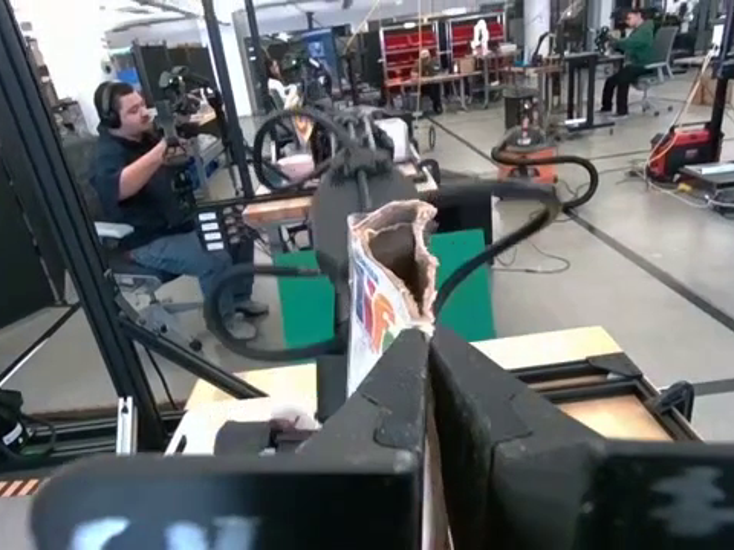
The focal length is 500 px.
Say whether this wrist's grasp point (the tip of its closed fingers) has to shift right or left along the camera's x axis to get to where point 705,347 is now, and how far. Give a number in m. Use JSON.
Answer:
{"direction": "right", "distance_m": 1.475}

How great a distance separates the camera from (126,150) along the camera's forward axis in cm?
227.5

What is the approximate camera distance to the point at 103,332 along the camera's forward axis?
662mm

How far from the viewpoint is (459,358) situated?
0.088 metres

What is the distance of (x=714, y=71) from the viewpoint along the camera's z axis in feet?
12.043

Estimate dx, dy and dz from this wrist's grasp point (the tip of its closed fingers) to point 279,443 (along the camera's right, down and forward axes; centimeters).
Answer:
(-6.2, 8.2, 18.4)

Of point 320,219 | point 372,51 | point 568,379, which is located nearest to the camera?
point 320,219

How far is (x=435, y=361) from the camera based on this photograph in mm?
90

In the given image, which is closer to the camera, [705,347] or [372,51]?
[705,347]

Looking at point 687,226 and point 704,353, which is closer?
point 704,353

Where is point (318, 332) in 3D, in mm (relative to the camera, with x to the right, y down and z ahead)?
(-196, 233, 2025)

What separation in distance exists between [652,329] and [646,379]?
1.870 meters

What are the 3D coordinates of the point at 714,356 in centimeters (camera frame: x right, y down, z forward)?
(148.2, 34.8, 209.4)

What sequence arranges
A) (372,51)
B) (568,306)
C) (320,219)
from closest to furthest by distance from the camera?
(320,219) < (568,306) < (372,51)

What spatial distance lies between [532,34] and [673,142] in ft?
6.121

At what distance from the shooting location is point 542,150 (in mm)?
4239

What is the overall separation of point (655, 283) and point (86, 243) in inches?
114.03

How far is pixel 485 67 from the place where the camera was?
17.276 ft

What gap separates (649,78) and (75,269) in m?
5.627

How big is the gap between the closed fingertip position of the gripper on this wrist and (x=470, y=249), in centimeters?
190.3

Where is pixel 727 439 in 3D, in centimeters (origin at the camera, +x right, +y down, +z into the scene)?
(122.6, 55.9, 167.3)

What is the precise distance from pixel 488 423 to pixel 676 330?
8.767 feet

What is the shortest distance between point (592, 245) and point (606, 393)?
290.0 centimetres

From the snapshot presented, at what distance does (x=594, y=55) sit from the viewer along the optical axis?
4.805 metres

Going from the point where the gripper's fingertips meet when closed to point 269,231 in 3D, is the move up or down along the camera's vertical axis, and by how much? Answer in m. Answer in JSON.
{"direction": "up", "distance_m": 0.199}

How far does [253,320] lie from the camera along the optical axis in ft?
9.267

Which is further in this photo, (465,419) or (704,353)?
(704,353)
